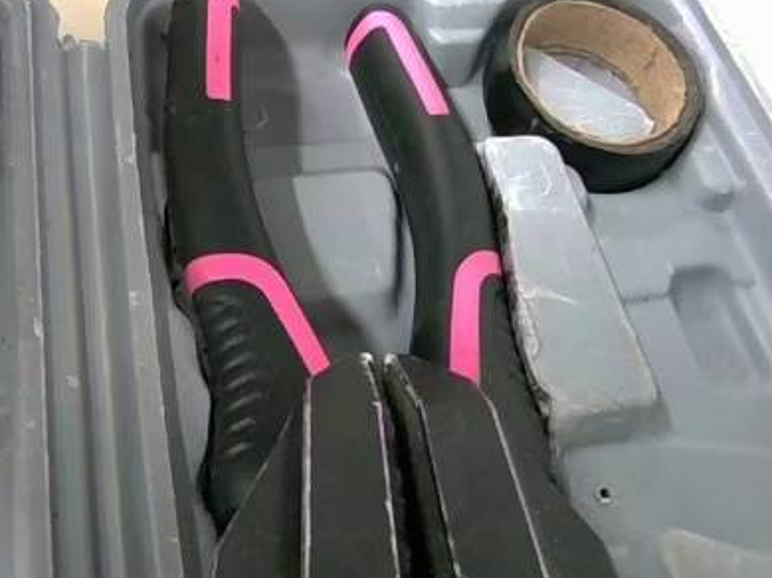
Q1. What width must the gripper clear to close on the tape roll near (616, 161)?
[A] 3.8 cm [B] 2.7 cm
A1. A

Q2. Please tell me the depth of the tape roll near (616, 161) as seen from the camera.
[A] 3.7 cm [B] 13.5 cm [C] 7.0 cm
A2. B

